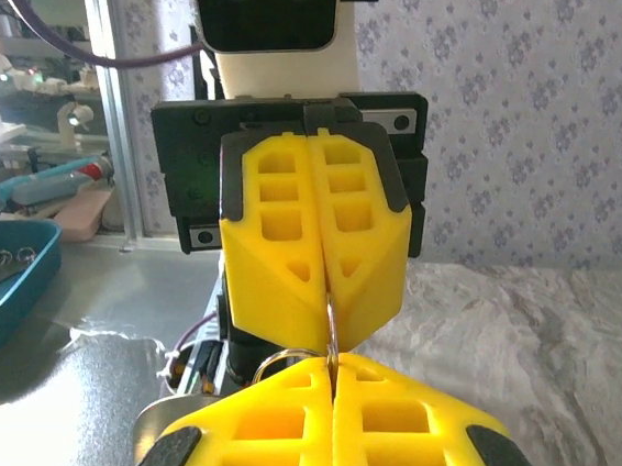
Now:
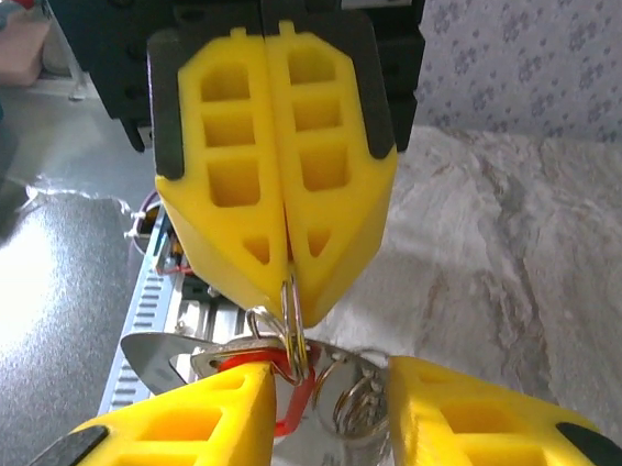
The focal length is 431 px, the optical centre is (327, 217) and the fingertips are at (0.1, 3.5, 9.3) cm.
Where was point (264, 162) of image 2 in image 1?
[305, 211]
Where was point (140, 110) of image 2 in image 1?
[197, 209]
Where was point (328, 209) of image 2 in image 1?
[357, 243]
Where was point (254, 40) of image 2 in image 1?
[299, 138]
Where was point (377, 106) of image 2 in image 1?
[393, 178]
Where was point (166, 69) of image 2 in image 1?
[234, 153]
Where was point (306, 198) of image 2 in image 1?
[339, 236]
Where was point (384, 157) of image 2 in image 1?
[400, 211]
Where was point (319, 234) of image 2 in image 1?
[350, 262]
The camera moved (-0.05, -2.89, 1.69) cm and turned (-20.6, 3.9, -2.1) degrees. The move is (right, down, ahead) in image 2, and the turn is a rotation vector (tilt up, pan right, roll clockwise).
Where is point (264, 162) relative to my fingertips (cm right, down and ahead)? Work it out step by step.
Same point in image 1: (305, 211)
Lens distortion: small
Without the rotation = (305, 211) rotated by (20.6, -3.9, 2.1) degrees = (276, 46)
Shift in y = 46 - 162 = -116 px
Pixels from centre = 46 - 217 = -171 px
Depth = (focal length * move down - pixels from centre * move ahead) / shift = (431 * (-2.89) - (-171) * 1.69) / (-116) = (-1245.59 - (-288.99)) / (-116) = -956.6 / (-116) = 8.2 cm
Right of the camera = (x - centre x) * depth / focal length = (264 - 327) * 8.2 / 431 = -1.2 cm
Down from the camera = (y - centre y) * depth / focal length = (162 - 217) * 8.2 / 431 = -1.0 cm
From the fingertips = (right, down, depth) - fingertips = (-1.2, -1.0, 8.2) - (0.1, 3.5, 9.3) = (-1.3, -4.5, -1.1) cm
Between the fingers? no
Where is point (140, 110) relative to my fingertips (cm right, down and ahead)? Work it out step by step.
Same point in image 1: (197, 209)
Lens distortion: small
Without the rotation = (197, 209) rotated by (20.6, -3.9, 2.1) degrees = (156, 37)
Shift in y = 37 - 110 = -73 px
Pixels from centre = 37 - 217 = -180 px
Depth = (focal length * move down - pixels from centre * move ahead) / shift = (431 * (-2.89) - (-180) * 1.69) / (-73) = (-1245.59 - (-304.2)) / (-73) = -941.39 / (-73) = 12.9 cm
Right of the camera = (x - centre x) * depth / focal length = (140 - 327) * 12.9 / 431 = -5.6 cm
Down from the camera = (y - centre y) * depth / focal length = (110 - 217) * 12.9 / 431 = -3.2 cm
From the fingertips = (right, down, depth) - fingertips = (-5.6, -3.2, 12.9) - (0.1, 3.5, 9.3) = (-5.7, -6.7, 3.6) cm
Between the fingers? no
